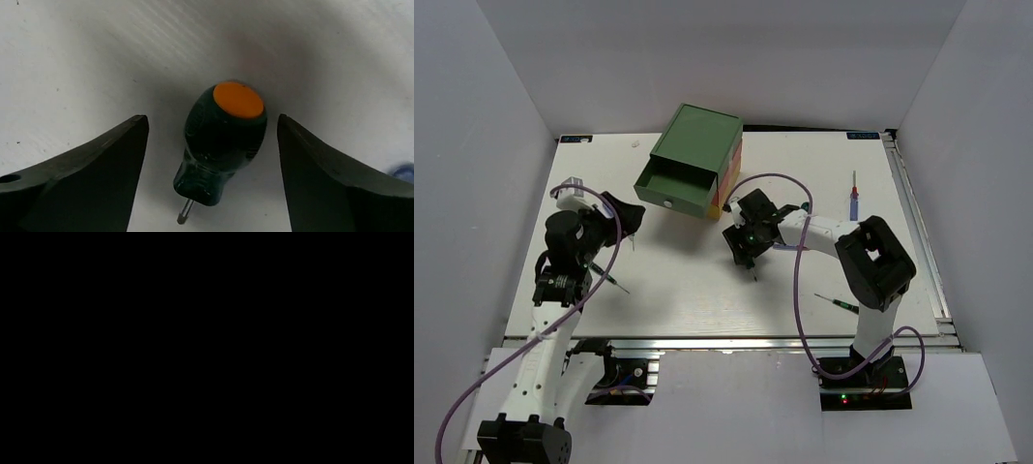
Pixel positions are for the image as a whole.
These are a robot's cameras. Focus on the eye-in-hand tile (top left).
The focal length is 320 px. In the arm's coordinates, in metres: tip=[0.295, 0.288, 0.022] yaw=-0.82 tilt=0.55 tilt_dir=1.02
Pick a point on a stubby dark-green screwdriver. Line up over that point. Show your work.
Stubby dark-green screwdriver: pixel (221, 133)
Spot straight below the gripper: (211, 124)
Gap right in the picture ≈ 0.008 m
Gap up in the picture ≈ 0.007 m, ignoring height (the point only appears below the landing spot because of the viewpoint)
Picture right, in the arm's axes = (cos(yaw), sin(yaw)) = (cos(-0.82), sin(-0.82)) = (0.682, -0.731)
Picture up, in the arm's axes = (-sin(yaw), cos(yaw)) = (0.731, 0.682)
Move = gap right × picture right + gap up × picture up = 0.008 × (0.682, -0.731) + 0.007 × (0.731, 0.682) = (0.011, -0.001) m
New position = tip + move = (0.295, 0.288) + (0.011, -0.001) = (0.306, 0.287) m
Length of the move = √(0.011² + (-0.001)²) = 0.011 m
Already lined up (within 0.02 m)? 0.011 < 0.02, so yes
